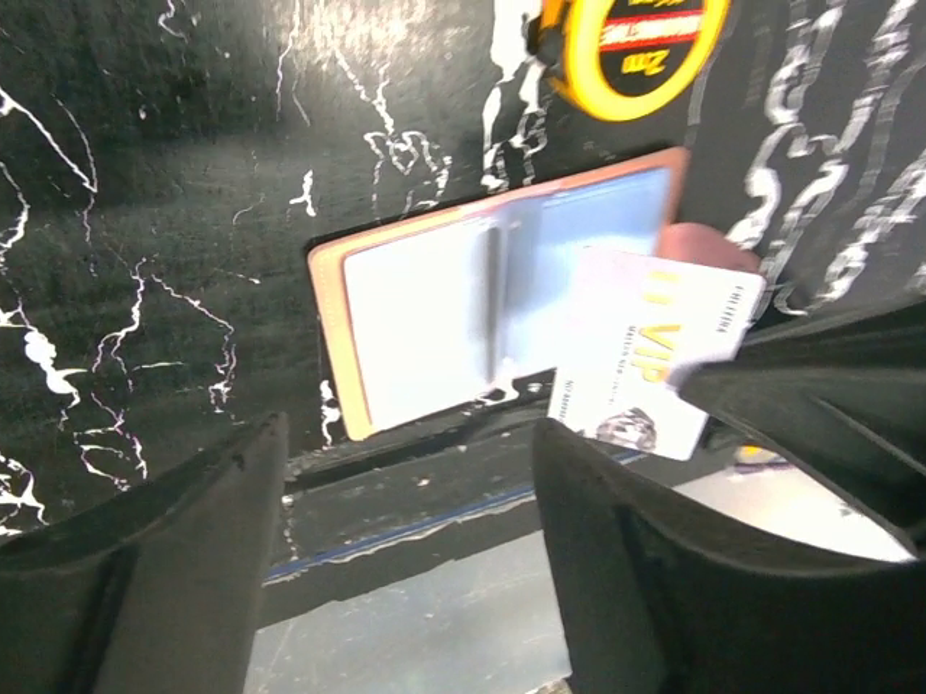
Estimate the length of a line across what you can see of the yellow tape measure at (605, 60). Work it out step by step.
Actual size ≈ 5.4 cm
Edge pixels: (544, 60), (705, 60)
Size in the image = 705 − 544 = 161 px
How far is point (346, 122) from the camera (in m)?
0.194
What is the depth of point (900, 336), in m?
0.176
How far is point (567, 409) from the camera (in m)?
0.237
